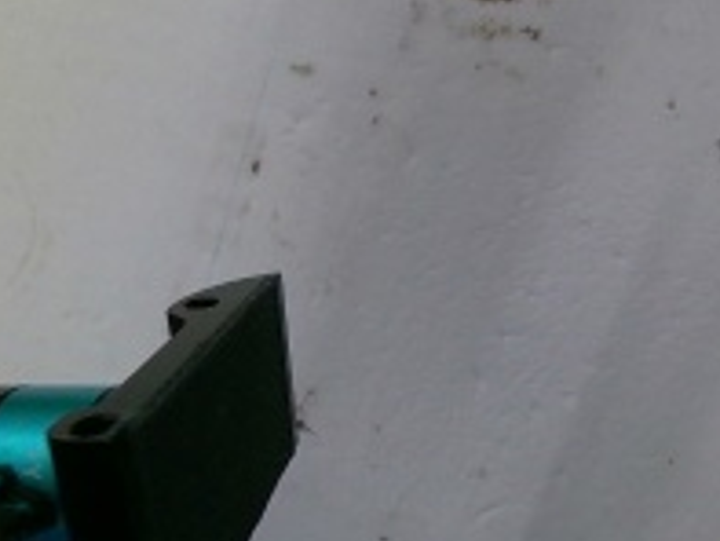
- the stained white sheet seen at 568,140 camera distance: 216 mm.
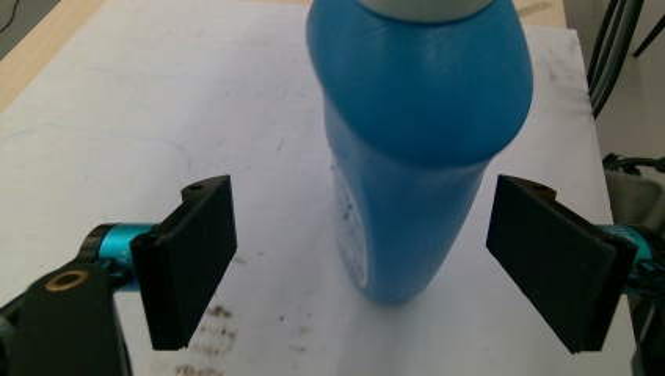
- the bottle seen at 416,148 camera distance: 78 mm.
